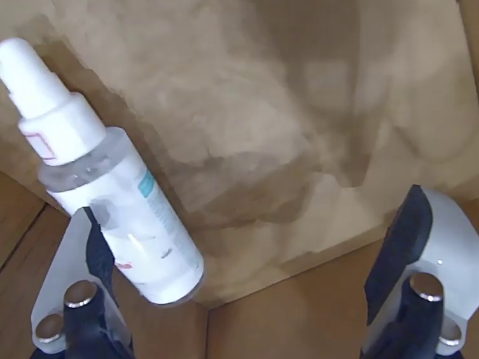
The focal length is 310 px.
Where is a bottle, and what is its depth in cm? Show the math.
Pixel: (93, 165)
Endpoints: (1, 42), (184, 300)
Size in pixels = sqrt((184 - 1)**2 + (300 - 42)**2) = 316 px
Physical size ~ 13.1 cm
Depth = focal length * physical size / size in pixels = 310 * 13.1 / 316 = 12.9 cm
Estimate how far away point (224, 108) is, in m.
0.142
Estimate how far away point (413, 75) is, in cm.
13.8
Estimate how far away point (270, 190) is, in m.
0.172
